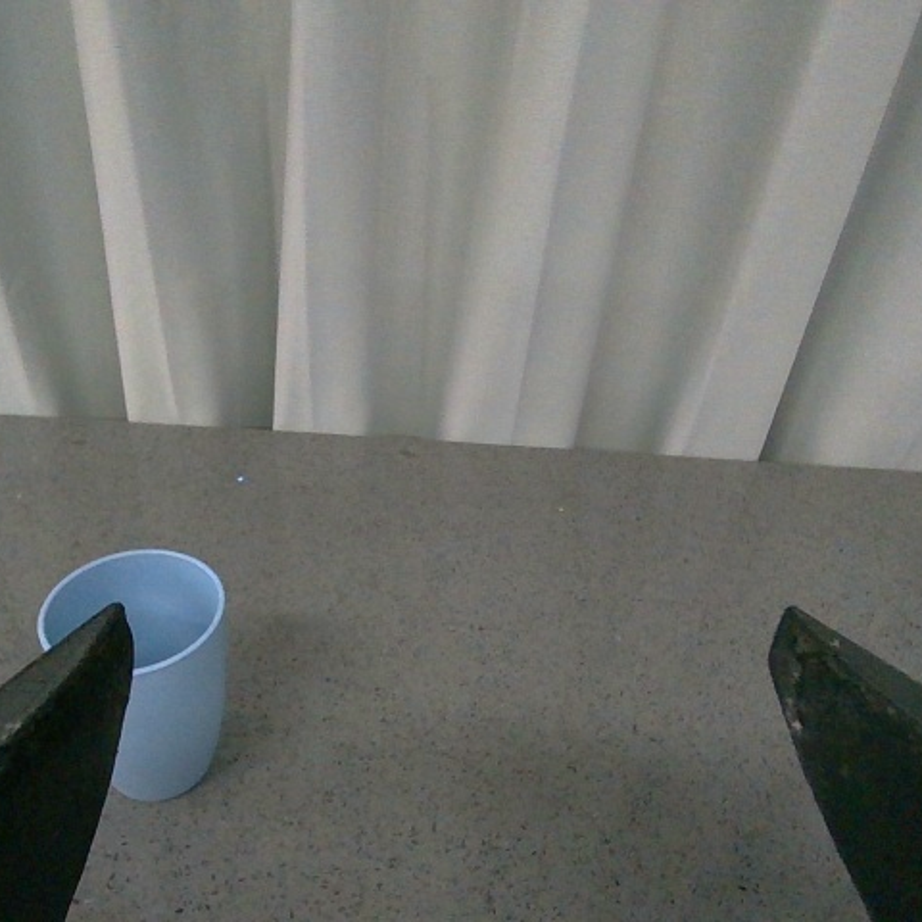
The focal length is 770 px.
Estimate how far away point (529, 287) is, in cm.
58.6
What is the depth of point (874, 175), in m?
0.552
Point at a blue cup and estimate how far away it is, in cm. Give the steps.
Position in the image: (171, 594)
Edges: (101, 557), (209, 765)
Size in pixels = √((209 − 101)² + (765 − 557)²) = 234 px
True size ≈ 11.3 cm
Distance = focal length × true size ÷ size in pixels = 770 × 11.3 ÷ 234 = 37.2 cm
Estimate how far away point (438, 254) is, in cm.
59.8
